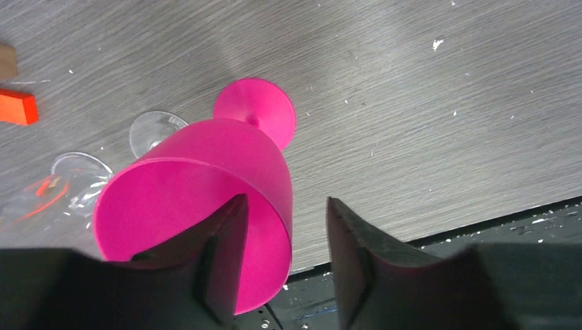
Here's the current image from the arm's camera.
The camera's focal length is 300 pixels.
Side offset from my fingertips to the orange block near (18, 113)?
Left by 0.240 metres.
